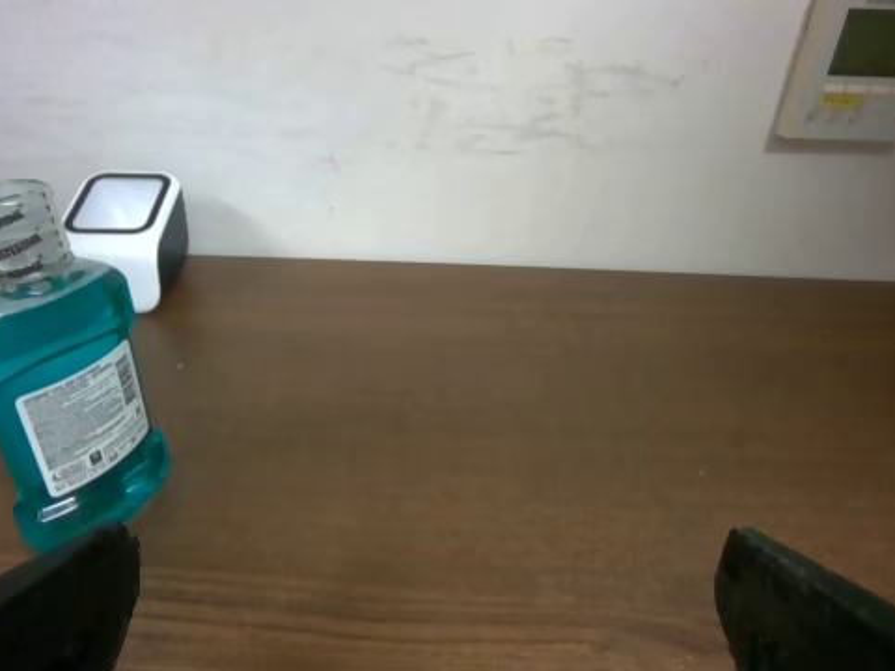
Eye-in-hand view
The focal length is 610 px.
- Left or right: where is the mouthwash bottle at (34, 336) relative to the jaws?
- left
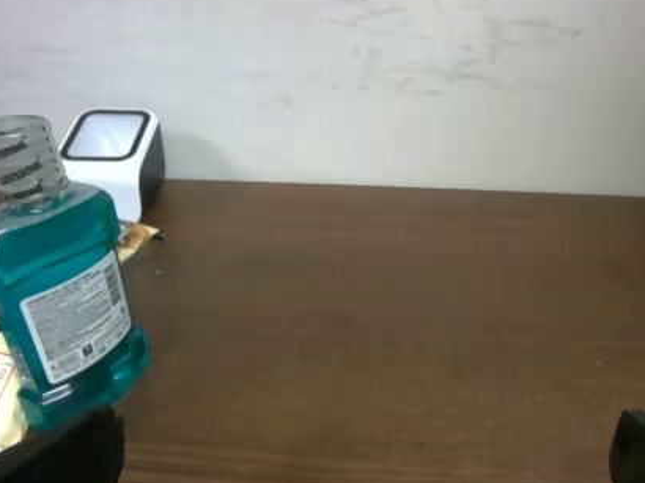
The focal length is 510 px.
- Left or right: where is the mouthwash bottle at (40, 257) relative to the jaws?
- left
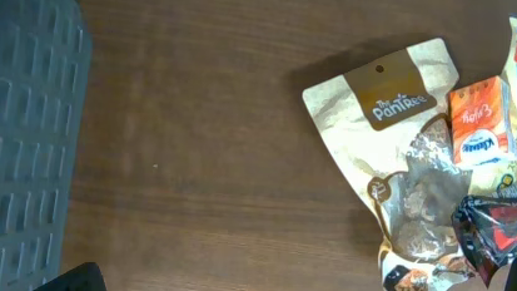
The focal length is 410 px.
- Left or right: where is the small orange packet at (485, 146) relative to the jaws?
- right
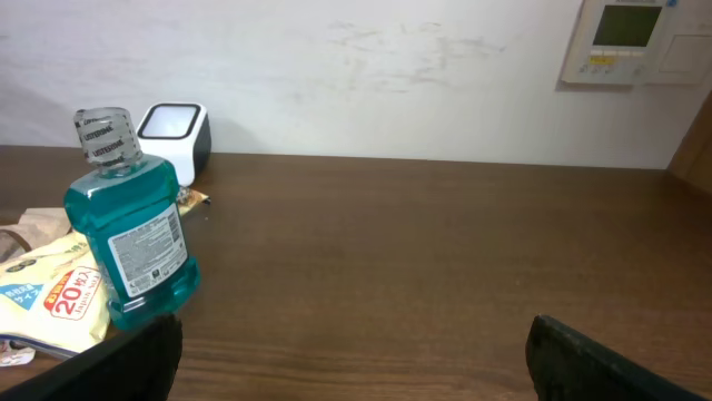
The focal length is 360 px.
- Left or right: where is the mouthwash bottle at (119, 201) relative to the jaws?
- left
